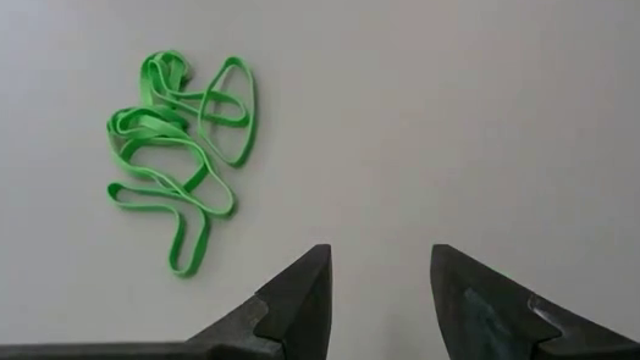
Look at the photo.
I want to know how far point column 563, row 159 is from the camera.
0.196 m

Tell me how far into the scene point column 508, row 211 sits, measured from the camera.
0.184 m

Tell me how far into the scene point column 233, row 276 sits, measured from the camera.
0.184 m

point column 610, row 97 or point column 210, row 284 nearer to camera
Point column 210, row 284

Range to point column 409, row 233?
0.185 m

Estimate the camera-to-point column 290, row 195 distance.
0.203 m

